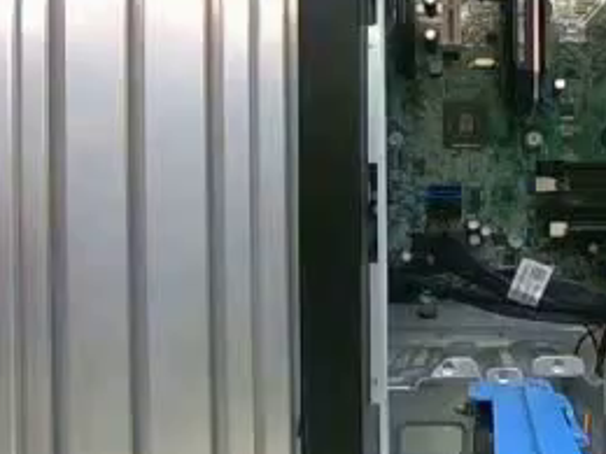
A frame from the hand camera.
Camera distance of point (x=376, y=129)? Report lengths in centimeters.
~29.7 cm.
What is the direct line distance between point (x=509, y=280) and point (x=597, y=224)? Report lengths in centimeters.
~7.1 cm.
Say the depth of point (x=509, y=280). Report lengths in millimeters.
~374 mm.
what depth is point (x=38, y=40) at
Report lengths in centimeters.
~49.9 cm.
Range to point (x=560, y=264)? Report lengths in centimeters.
~43.2 cm.
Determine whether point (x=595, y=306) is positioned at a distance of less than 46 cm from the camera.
Yes.
